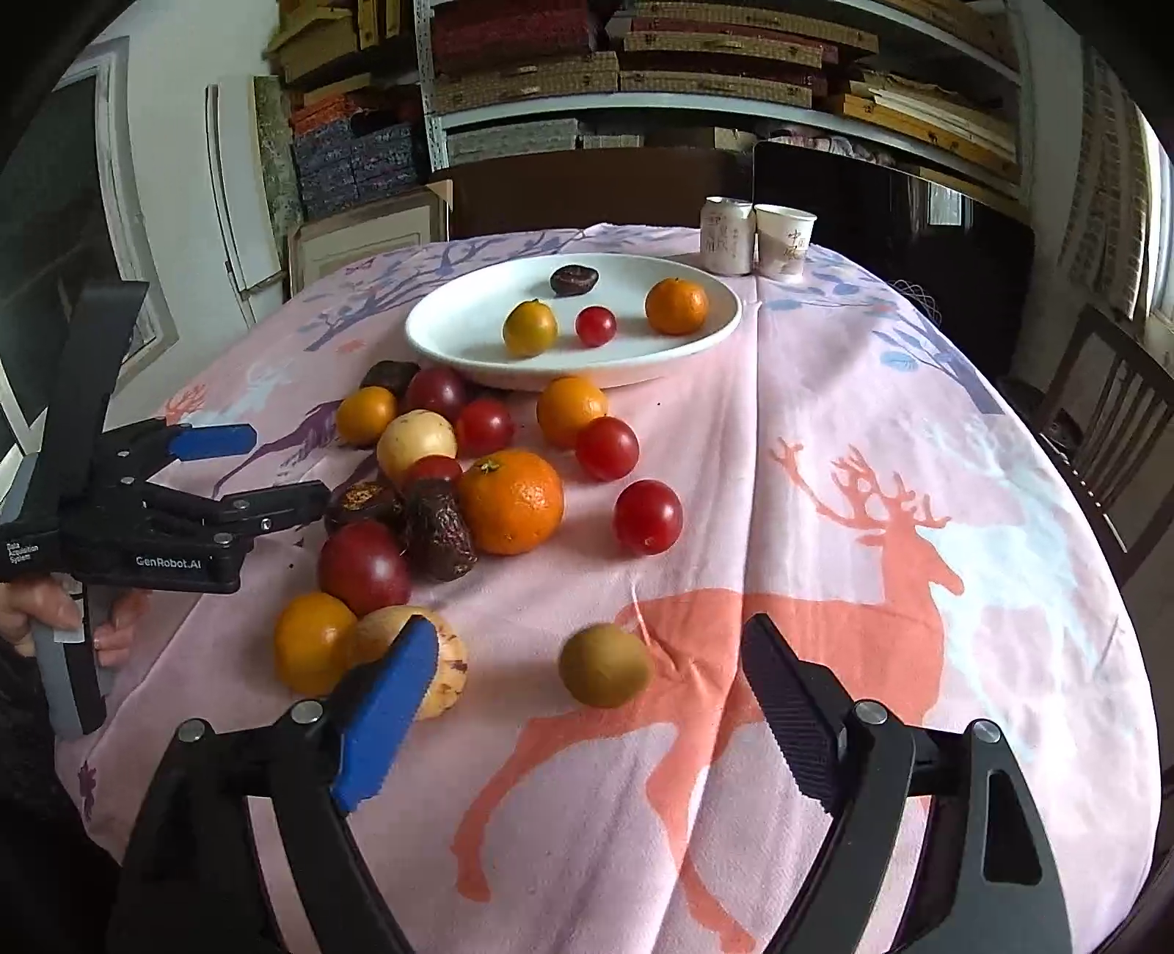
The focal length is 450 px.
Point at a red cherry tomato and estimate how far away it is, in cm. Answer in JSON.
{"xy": [650, 518], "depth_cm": 17.3}
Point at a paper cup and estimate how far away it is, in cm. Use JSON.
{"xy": [784, 230], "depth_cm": 39.6}
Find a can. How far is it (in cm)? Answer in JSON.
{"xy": [727, 220], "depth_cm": 41.2}
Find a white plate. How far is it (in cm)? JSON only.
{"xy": [454, 326], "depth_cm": 34.4}
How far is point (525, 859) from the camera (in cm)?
9.9
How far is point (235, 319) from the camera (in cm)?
107.8
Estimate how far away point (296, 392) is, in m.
0.323
